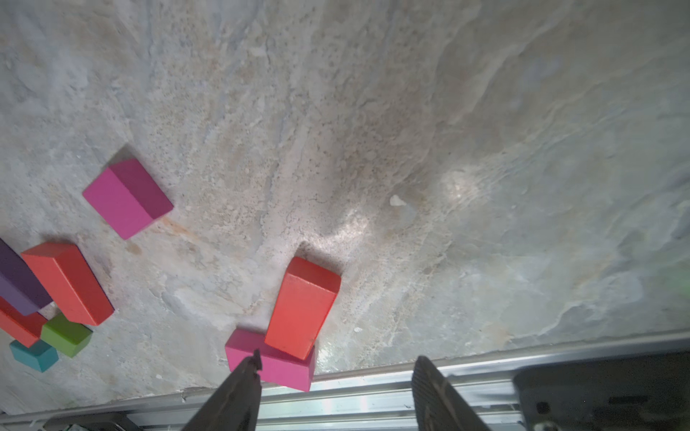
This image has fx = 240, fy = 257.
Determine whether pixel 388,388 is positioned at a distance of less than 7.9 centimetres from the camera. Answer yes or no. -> No.
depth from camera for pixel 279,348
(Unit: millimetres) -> Around 152 millimetres.
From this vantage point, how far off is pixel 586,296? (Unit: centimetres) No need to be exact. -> Around 11 centimetres.
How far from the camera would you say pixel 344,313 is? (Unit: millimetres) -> Around 148 millimetres.
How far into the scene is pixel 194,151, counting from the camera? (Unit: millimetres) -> Around 121 millimetres.
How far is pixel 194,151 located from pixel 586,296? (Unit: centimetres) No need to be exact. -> Around 20 centimetres.
